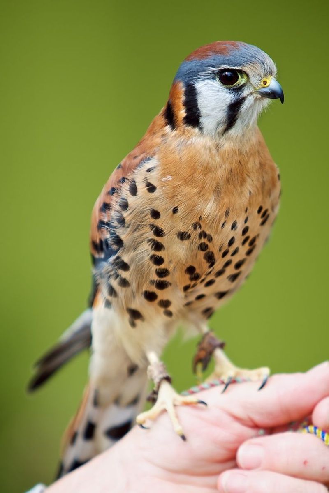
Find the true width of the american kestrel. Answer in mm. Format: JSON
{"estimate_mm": 72}
